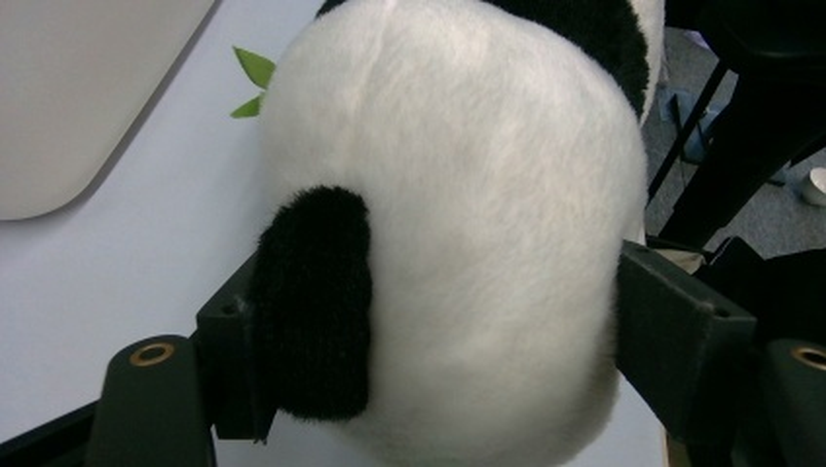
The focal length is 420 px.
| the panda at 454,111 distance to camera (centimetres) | 6.8 |
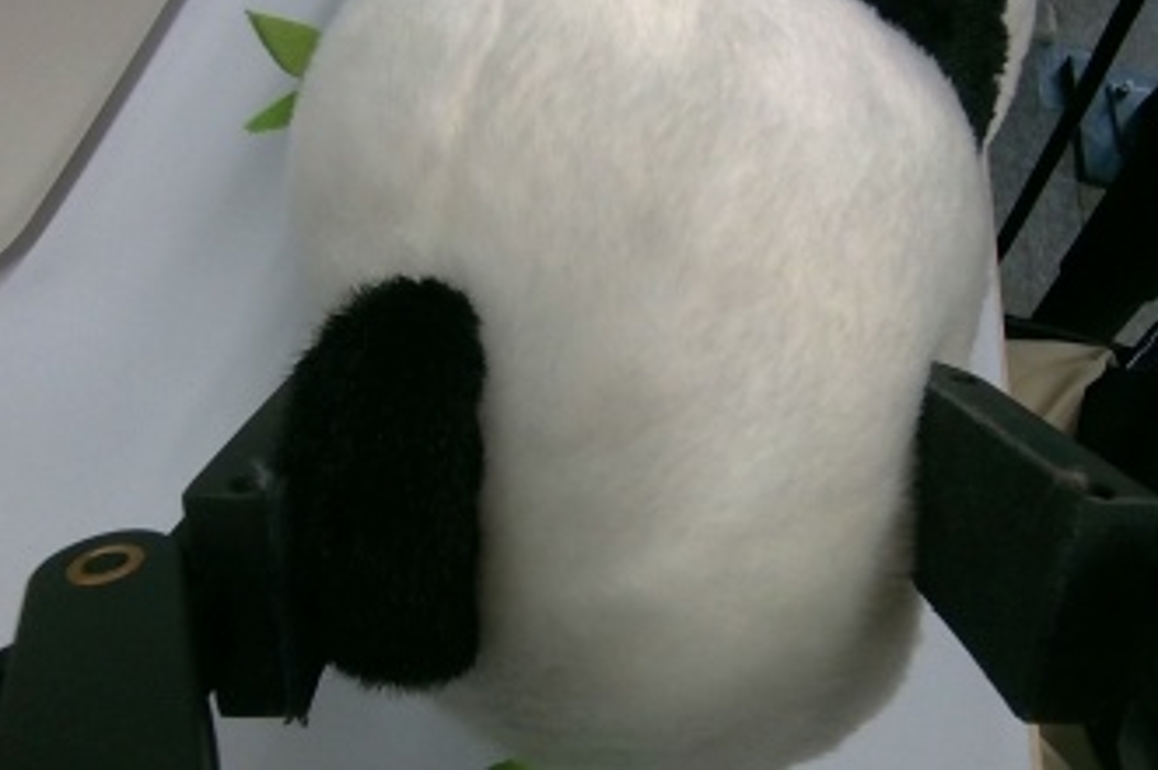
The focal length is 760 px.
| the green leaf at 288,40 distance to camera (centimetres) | 25.9 |
